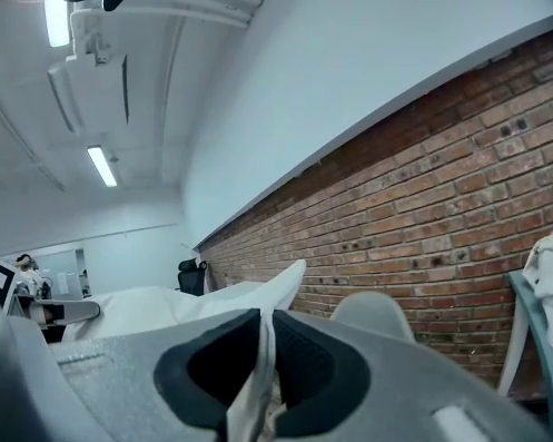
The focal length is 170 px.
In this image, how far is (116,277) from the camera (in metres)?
2.599

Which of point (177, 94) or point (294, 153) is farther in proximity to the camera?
point (177, 94)

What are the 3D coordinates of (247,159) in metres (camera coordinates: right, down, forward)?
(-0.206, -0.448, 1.177)

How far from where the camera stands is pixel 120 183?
281.1 centimetres

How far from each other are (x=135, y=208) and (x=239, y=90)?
3.623 m

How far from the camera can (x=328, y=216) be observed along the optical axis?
89.1 centimetres

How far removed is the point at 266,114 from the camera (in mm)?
943

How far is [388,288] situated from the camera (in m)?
0.665

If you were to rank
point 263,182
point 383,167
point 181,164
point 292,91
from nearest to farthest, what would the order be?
point 383,167 → point 292,91 → point 263,182 → point 181,164

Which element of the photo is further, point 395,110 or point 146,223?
point 146,223

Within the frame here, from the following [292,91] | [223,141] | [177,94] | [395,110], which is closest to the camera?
[395,110]

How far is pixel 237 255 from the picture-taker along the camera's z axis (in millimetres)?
1880

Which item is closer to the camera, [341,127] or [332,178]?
[341,127]

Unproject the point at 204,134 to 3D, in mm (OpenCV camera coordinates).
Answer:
(-882, -1093, 1859)

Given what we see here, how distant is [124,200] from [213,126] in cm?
315.8

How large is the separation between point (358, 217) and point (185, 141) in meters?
2.984

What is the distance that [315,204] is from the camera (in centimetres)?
94.8

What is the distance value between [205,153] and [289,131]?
1478 millimetres

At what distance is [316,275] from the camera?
39.45 inches

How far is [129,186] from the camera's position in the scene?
3.089 m

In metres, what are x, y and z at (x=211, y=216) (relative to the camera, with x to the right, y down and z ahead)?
(-0.798, -0.059, 1.989)

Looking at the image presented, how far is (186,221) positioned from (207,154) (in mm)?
2292

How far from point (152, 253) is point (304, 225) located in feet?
12.113
